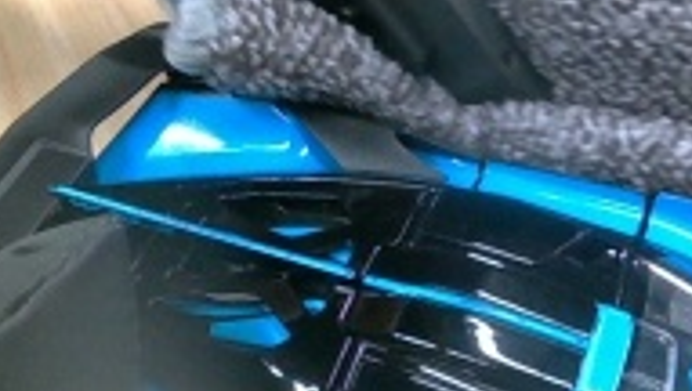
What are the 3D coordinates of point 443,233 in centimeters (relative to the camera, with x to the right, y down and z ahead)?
(1.2, 0.5, 9.7)

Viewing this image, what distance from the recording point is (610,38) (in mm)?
107

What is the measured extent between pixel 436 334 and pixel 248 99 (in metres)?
0.05

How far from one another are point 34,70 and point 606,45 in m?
0.13

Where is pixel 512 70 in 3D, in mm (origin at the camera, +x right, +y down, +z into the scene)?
(24, -18, 110)

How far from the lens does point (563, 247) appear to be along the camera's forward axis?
0.310 feet

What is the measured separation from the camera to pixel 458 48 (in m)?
0.11

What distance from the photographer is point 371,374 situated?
8.6 cm

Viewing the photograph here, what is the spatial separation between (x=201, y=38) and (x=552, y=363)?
63 mm

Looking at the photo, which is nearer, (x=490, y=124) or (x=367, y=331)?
(x=367, y=331)

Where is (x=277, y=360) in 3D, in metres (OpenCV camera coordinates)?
(-0.007, 0.019, 0.091)

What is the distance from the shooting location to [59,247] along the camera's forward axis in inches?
2.97

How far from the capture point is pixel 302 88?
115 mm

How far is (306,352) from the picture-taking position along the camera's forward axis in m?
0.09

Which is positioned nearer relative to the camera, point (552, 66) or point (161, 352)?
point (161, 352)

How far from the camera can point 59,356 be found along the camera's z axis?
0.233ft

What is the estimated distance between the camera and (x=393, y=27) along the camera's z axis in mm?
111

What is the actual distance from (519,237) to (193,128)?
2.01 inches

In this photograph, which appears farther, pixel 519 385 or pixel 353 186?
pixel 353 186

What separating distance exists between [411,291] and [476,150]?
3.0cm

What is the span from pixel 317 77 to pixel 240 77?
0.01 metres
